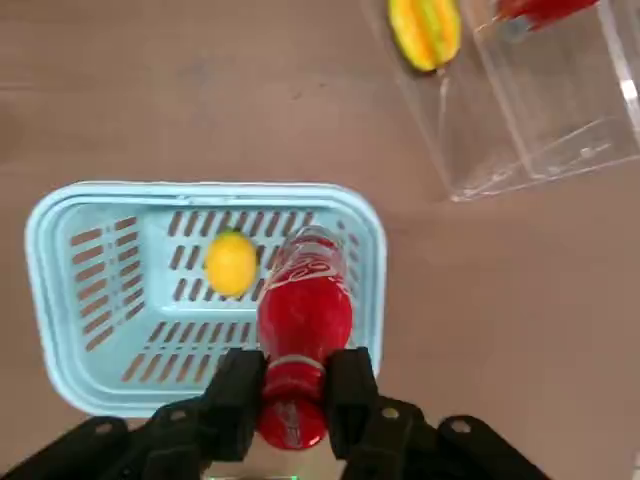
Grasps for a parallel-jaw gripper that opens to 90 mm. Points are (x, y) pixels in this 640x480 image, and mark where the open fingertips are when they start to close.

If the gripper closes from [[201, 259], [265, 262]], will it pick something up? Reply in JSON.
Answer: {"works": false, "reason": "blocked"}

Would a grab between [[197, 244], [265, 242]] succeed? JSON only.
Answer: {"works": true}

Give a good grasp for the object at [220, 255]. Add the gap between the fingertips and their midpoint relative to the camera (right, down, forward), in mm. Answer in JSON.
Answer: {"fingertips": [[203, 274], [262, 248]], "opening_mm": 85, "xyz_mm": [-118, 22, 507]}

